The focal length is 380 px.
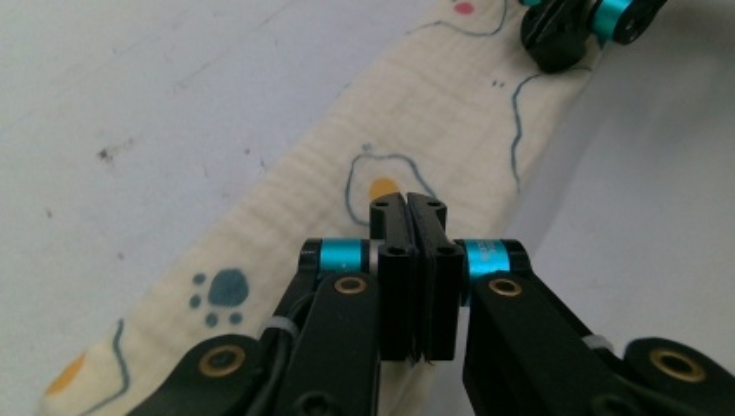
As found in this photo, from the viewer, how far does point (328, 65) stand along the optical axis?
0.170 m

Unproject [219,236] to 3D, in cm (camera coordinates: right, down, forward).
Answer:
(-4.2, 0.8, 10.7)

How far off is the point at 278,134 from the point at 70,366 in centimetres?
9.8

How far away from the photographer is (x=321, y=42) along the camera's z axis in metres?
0.178

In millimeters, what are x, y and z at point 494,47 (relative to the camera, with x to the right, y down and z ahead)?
(55, -69, 161)

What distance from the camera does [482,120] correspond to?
140mm

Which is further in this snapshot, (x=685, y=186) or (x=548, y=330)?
(x=685, y=186)

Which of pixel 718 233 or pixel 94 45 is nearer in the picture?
pixel 718 233

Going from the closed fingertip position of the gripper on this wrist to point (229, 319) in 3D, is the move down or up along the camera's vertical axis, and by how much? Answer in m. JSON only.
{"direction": "down", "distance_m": 0.020}

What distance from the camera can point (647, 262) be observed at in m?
0.131

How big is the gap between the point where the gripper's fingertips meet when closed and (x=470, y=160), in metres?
0.038

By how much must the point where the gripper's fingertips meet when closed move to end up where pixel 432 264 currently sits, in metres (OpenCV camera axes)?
(0.003, 0.004, -0.038)

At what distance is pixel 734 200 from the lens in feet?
0.479

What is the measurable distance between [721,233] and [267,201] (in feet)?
0.535

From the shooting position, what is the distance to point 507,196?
0.401ft

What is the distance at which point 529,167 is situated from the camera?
5.27 inches

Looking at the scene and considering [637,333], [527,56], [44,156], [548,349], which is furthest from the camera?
[527,56]

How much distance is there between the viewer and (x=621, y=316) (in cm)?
12.1

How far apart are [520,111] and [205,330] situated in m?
0.130

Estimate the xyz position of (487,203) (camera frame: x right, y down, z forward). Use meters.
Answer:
(0.038, -0.001, 0.119)

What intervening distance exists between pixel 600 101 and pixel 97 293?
0.209m

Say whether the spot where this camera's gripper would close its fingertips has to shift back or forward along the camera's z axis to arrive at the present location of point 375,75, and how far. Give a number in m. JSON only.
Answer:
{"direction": "forward", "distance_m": 0.034}

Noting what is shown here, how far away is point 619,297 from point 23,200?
207 mm

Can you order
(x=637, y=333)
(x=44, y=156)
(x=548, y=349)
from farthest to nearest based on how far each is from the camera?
(x=44, y=156)
(x=637, y=333)
(x=548, y=349)

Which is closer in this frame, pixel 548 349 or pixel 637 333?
pixel 548 349

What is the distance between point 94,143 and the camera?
143 mm

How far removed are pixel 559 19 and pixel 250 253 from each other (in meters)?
0.130
